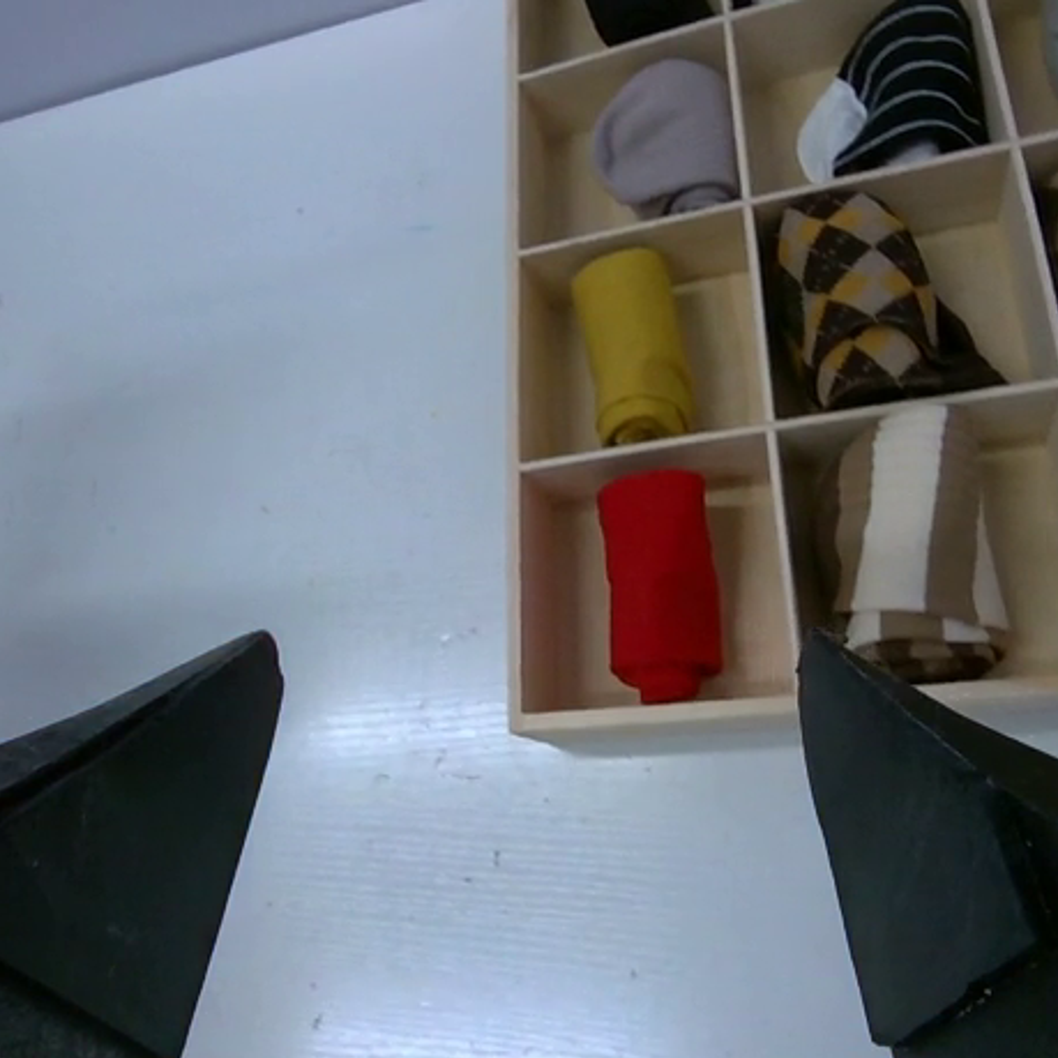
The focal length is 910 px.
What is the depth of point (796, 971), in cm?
34.4
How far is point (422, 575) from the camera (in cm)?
44.6
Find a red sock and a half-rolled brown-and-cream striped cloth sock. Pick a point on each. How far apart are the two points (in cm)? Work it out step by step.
Red sock: pixel (653, 517), depth: about 37.2 cm
Half-rolled brown-and-cream striped cloth sock: pixel (900, 512), depth: about 32.8 cm
Gap across the image: about 8.5 cm
Depth gap = 37.2 - 32.8 = 4.4 cm
Total distance = sqrt(gap across the image^2 + depth gap^2) = sqrt(8.5^2 + 4.4^2) = 9.6 cm
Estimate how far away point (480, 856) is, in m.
0.395
